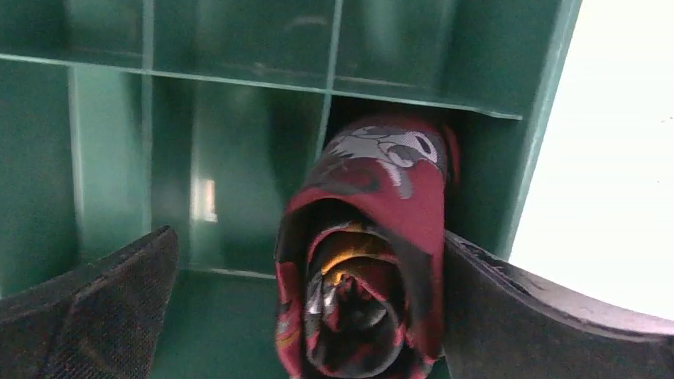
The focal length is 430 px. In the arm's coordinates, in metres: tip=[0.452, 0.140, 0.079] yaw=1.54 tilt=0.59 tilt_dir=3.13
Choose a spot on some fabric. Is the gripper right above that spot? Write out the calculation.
Fabric: at (358, 256)
Going straight down, the gripper lands at: (299, 237)
Gap right in the image ≈ 0.017 m
Gap up in the image ≈ 0.006 m, ignoring height (the point only appears below the landing spot because of the viewpoint)
Image right, in the arm's axes = (cos(yaw), sin(yaw)) = (cos(1.54), sin(1.54)) = (0.031, 1.000)
Image up, in the arm's axes = (-sin(yaw), cos(yaw)) = (-1.000, 0.031)
Move = gap right · image right + gap up · image up = 0.017 · (0.031, 1.000) + 0.006 · (-1.000, 0.031) = (-0.005, 0.017) m
Target = tip + move = (0.452, 0.140) + (-0.005, 0.017) = (0.447, 0.157) m
Length of the move = √((-0.005)² + 0.017²) = 0.018 m
Lined up (within 0.02 m)? 0.018 < 0.02, so yes
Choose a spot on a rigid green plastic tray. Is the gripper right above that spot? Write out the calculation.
Rigid green plastic tray: at (169, 59)
Going straight down, the gripper lands at: (299, 237)
Gap right in the image ≈ -0.056 m
Gap up in the image ≈ 0.059 m
Image right, in the arm's axes = (cos(yaw), sin(yaw)) = (cos(1.54), sin(1.54)) = (0.031, 1.000)
Image up, in the arm's axes = (-sin(yaw), cos(yaw)) = (-1.000, 0.031)
Move = gap right · image right + gap up · image up = -0.056 · (0.031, 1.000) + 0.059 · (-1.000, 0.031) = (-0.061, -0.054) m
Target = tip + move = (0.452, 0.140) + (-0.061, -0.054) = (0.391, 0.086) m
Length of the move = √((-0.061)² + (-0.054)²) = 0.081 m
Lined up (within 0.02 m)? 0.081 ≥ 0.02, so no
